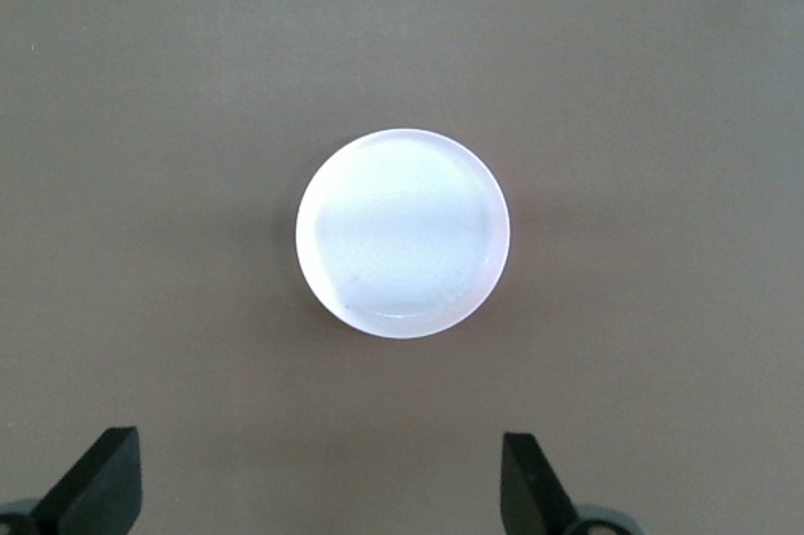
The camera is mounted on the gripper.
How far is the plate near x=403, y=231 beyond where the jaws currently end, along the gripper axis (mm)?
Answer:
About 387 mm.
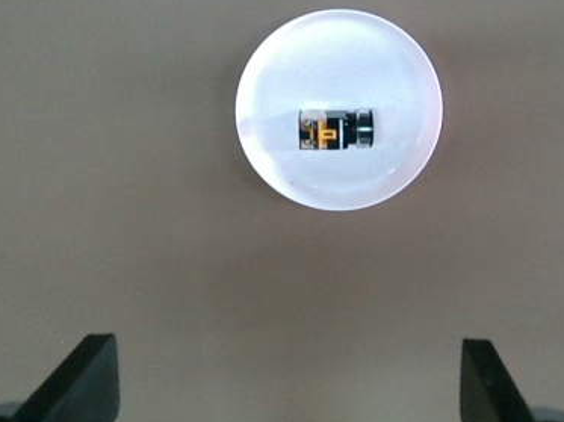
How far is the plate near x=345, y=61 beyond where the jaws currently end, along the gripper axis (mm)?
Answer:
About 374 mm.
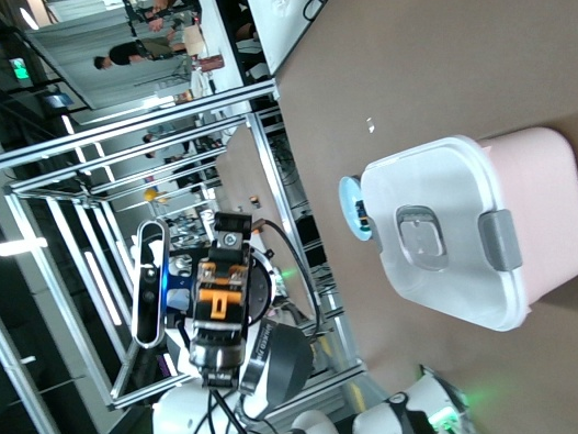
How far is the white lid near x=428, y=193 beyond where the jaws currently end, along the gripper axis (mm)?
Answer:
About 397 mm.
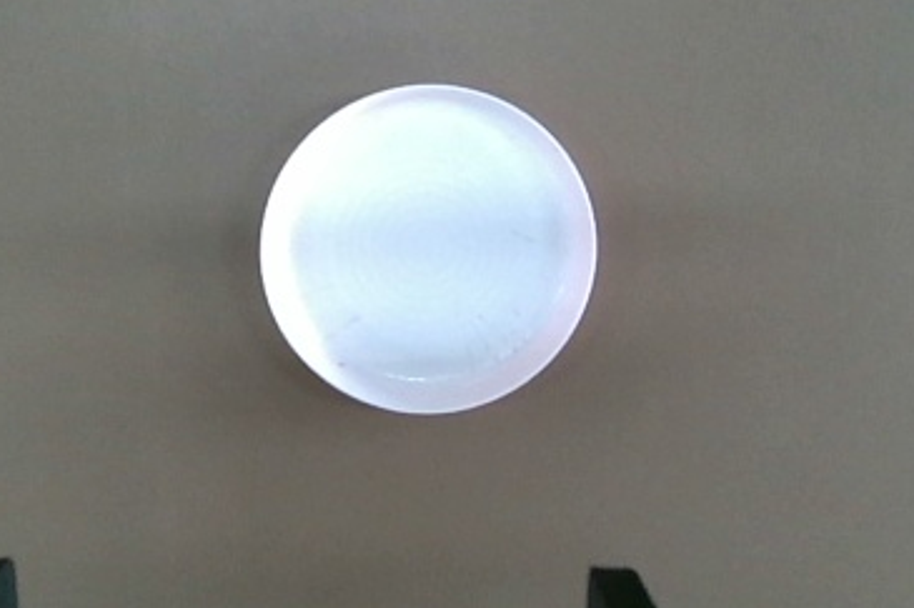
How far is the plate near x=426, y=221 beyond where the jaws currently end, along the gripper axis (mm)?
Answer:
About 387 mm.
